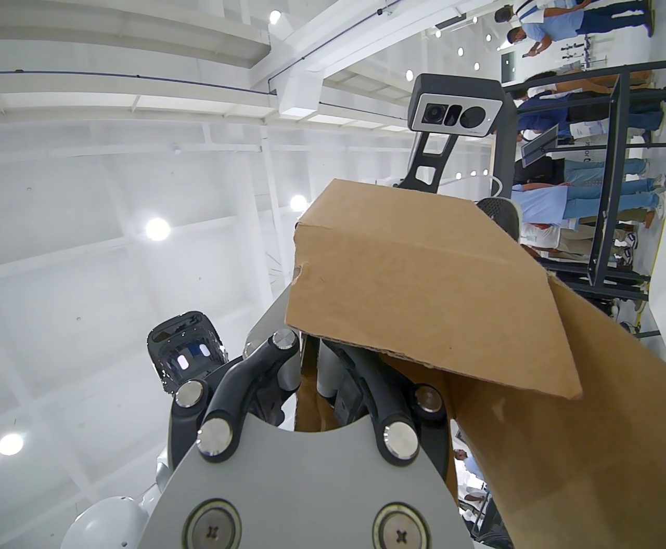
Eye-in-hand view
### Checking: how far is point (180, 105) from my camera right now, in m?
Around 2.948 meters.

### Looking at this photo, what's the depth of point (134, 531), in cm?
Around 30.5 centimeters.

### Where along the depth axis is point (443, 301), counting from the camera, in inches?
Around 2.8 inches.

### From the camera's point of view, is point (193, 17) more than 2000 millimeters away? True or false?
True.

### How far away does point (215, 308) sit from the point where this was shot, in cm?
Around 384.0 centimeters.

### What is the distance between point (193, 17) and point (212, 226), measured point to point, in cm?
Around 241.4 centimeters.

